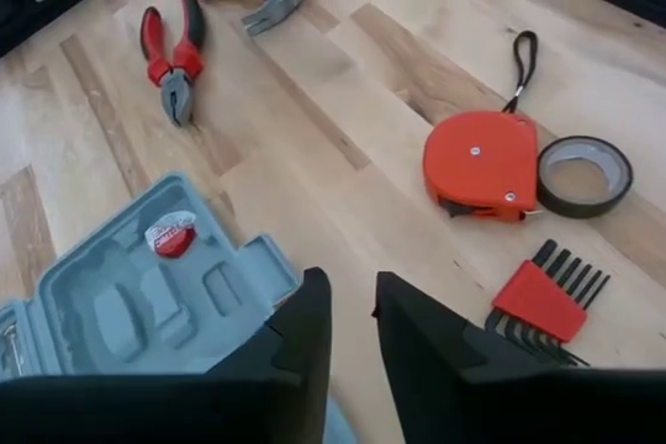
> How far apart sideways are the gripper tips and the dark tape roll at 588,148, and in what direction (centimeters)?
right by 13.1
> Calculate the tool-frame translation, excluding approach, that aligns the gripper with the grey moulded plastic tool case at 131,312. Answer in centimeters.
left by 12.4 and down by 8.0
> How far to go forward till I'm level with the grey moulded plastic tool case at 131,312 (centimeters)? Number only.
11.1
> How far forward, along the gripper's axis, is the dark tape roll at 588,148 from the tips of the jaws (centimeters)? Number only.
11.4
